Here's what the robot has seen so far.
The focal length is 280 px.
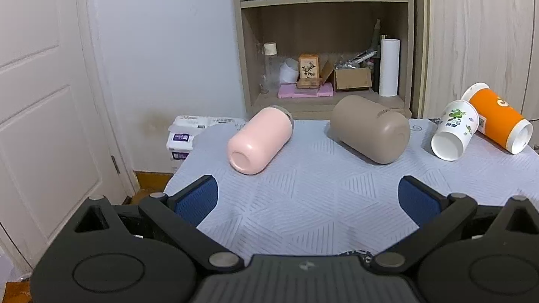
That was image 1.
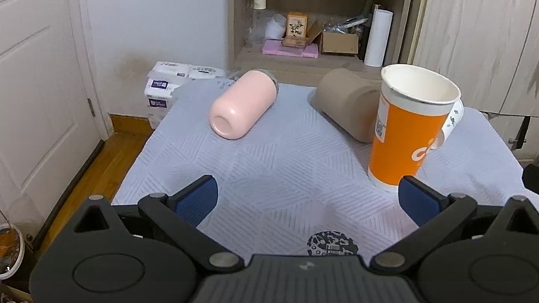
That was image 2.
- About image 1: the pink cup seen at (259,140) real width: 62 mm
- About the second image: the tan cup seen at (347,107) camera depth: 381 mm
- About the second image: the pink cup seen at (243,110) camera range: 359 mm
